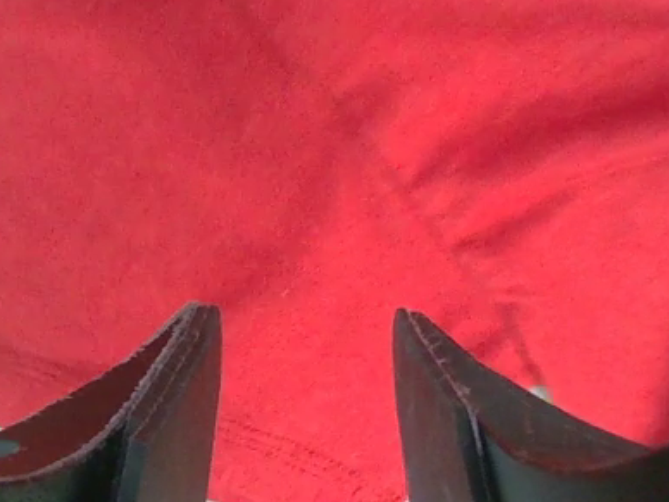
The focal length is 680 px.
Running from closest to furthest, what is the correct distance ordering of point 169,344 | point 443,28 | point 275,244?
point 169,344
point 443,28
point 275,244

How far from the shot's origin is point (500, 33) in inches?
7.24

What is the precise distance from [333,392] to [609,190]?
4.16 inches

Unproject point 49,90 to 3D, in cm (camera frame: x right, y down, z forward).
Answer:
(-8.2, -4.6, 19.1)

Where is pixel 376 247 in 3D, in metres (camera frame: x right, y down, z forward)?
(0.013, -0.001, 0.205)

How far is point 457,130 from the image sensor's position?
0.634 ft

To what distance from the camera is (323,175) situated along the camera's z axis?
0.20 metres

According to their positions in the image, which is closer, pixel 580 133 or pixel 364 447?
pixel 580 133

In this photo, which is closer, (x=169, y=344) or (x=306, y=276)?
(x=169, y=344)

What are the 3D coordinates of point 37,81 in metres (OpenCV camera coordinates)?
(-0.085, -0.048, 0.190)

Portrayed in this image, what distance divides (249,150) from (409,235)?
5.4cm

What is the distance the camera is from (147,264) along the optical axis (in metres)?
0.21

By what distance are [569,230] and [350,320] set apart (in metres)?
0.07

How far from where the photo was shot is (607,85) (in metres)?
0.19

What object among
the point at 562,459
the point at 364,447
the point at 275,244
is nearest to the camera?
the point at 562,459

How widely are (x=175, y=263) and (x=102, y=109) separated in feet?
0.17

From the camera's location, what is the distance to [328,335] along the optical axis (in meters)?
0.22

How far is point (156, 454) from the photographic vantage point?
8.5cm

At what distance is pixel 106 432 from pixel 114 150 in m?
0.14

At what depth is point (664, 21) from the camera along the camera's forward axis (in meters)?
0.18

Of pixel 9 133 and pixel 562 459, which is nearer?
pixel 562 459

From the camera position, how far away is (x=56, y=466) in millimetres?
61

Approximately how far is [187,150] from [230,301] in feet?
0.16
